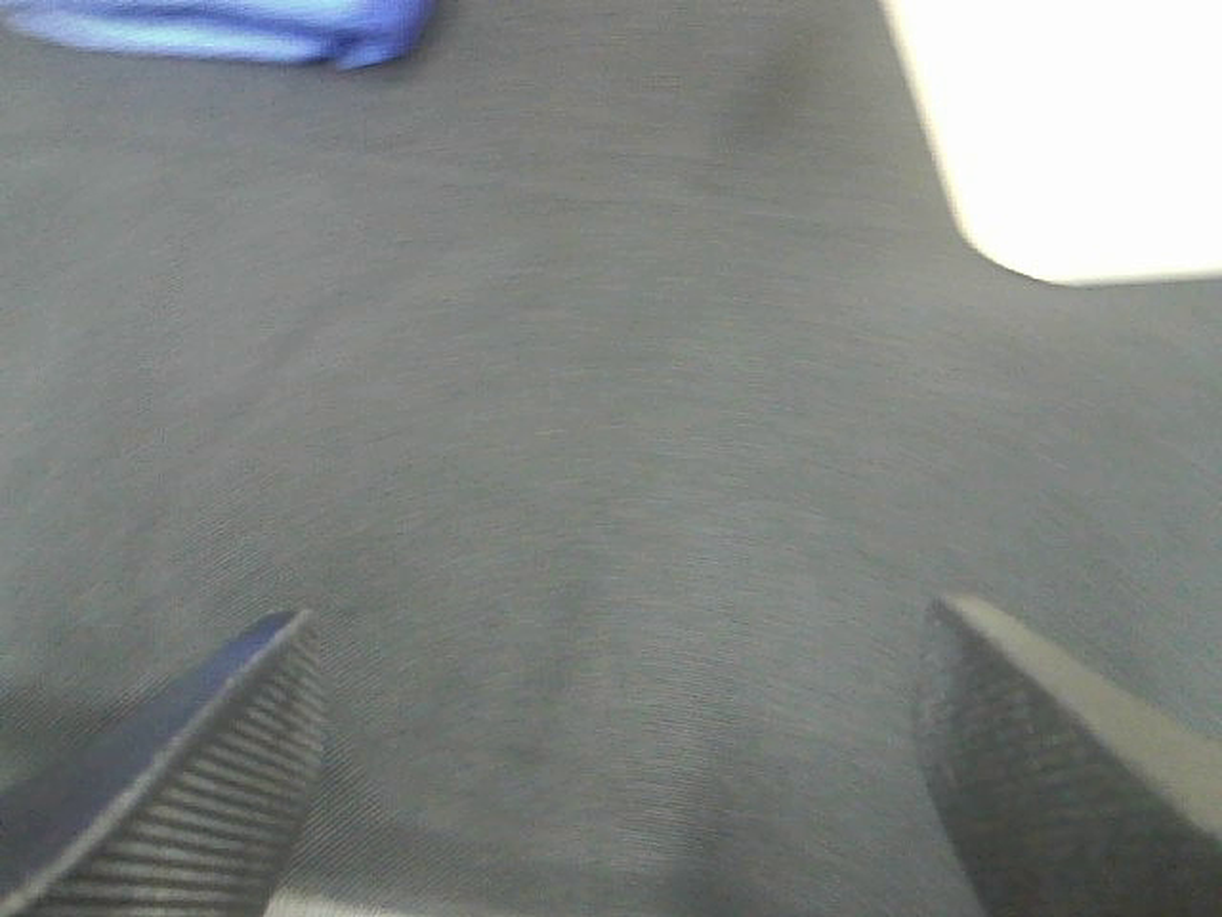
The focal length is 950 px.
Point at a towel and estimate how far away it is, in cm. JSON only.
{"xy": [350, 33], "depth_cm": 44.2}
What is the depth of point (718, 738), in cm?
30.6
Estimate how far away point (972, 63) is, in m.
0.420
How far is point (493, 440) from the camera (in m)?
0.356
